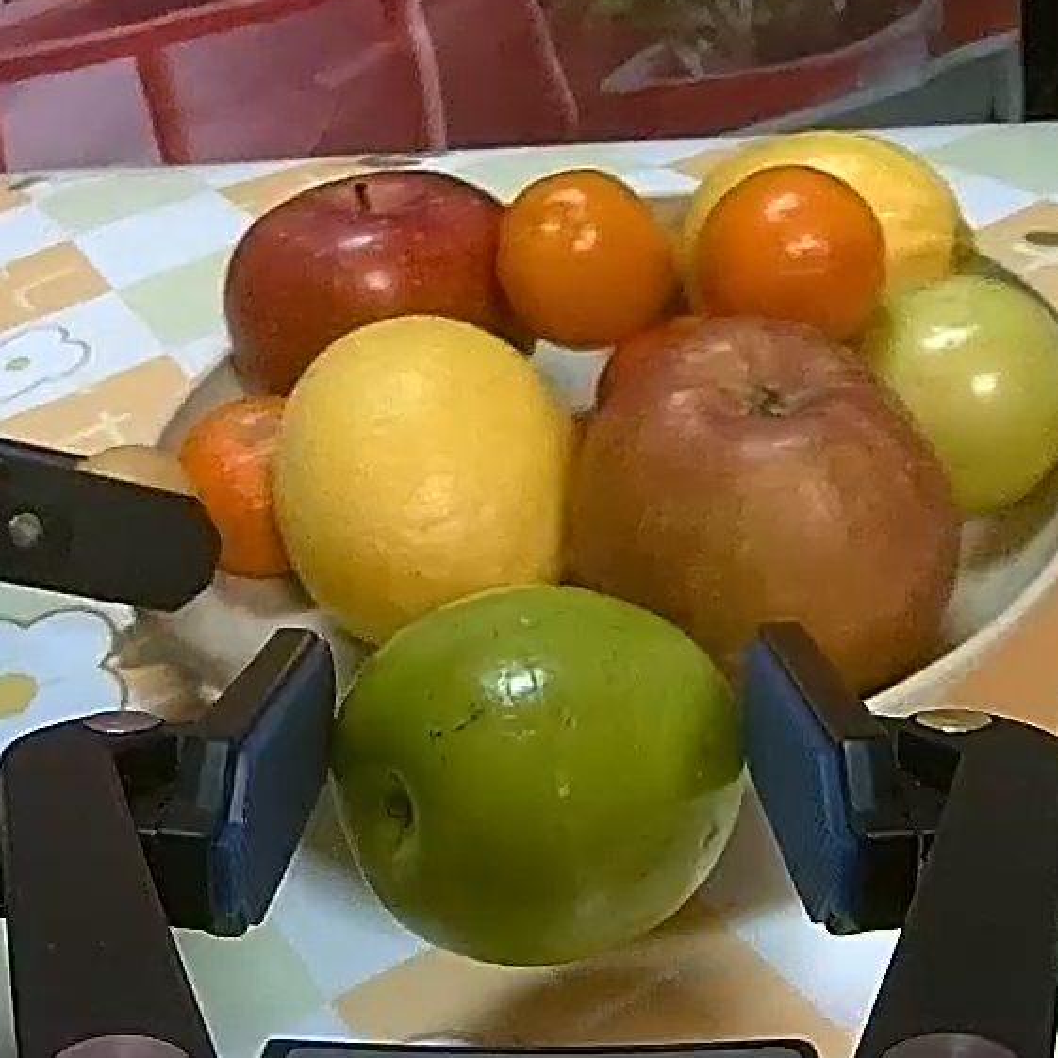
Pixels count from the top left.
### Relative to the red apple near (755, 478), is steering to the left a move toward or away from it?
Away from.

### If your eyes travel up the frame, which of the red apple near (755, 478) or the green apple near (534, 751) is the final one they meet?
The red apple.

### To reach the green apple near (534, 751) starting at the red apple near (755, 478), which would be the wrong way to move in the image, left or right?
Right.

### If the rule is 'grab the red apple near (755, 478) unless it is farther from the camera than the green apple near (534, 751)', should the red apple near (755, 478) be grabbed?
No.

